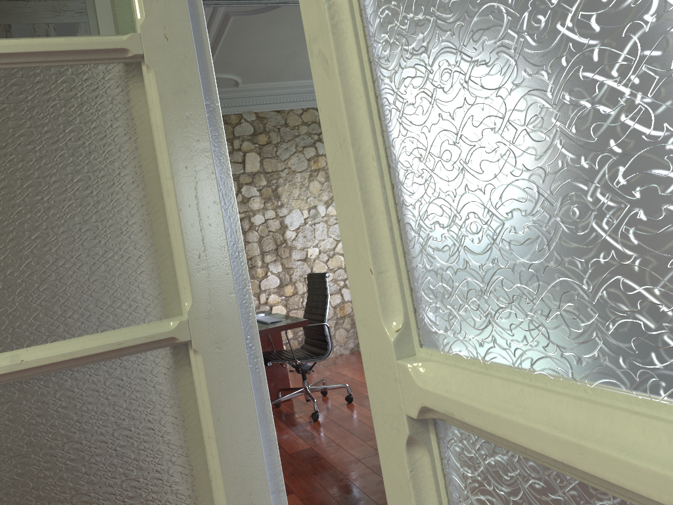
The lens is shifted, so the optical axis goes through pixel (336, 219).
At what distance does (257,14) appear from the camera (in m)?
4.25

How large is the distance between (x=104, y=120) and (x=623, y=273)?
81 centimetres

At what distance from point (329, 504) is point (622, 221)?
297cm

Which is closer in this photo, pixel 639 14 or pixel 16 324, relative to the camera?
pixel 639 14

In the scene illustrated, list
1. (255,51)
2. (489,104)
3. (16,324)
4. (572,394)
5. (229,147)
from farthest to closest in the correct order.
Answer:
(229,147) > (255,51) > (16,324) > (489,104) > (572,394)

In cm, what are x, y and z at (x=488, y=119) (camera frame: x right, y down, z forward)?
(7, -4, 25)

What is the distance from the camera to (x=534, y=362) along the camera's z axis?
0.24m

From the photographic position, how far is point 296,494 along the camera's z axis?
9.87 feet

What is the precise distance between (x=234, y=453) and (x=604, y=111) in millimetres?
808

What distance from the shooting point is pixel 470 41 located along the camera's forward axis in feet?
0.83

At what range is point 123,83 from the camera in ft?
2.86

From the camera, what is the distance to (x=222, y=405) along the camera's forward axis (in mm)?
863

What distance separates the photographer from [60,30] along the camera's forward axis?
2.78 feet

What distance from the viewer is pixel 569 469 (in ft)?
0.75

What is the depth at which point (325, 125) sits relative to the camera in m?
0.38

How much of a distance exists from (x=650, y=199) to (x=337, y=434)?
12.8 ft

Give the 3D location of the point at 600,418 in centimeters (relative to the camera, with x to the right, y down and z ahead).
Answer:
(9, 7, 21)

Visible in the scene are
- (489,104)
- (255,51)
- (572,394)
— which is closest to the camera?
(572,394)

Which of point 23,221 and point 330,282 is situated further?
point 330,282

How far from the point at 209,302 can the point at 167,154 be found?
23 centimetres

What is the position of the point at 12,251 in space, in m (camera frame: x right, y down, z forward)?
(-0.44, 0.04, 0.80)

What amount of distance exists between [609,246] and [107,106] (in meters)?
0.81
